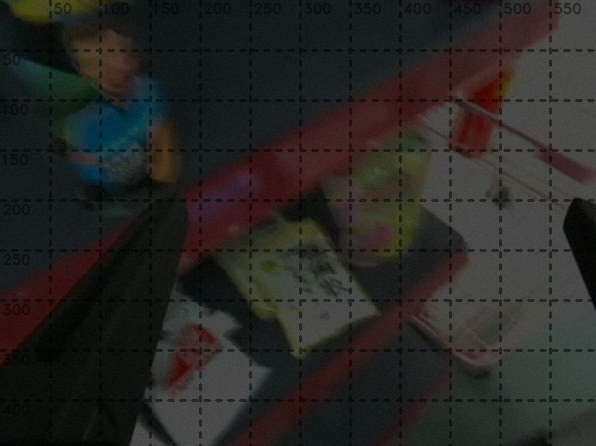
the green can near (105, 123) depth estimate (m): 0.24
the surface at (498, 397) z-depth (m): 1.08
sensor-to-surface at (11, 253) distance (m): 0.27
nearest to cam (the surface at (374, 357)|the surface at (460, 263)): surface at (460, 263)
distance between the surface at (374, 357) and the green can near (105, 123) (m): 0.92
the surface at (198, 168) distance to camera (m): 0.30
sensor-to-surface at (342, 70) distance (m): 0.36
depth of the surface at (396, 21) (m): 0.40
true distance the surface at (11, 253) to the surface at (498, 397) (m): 1.08
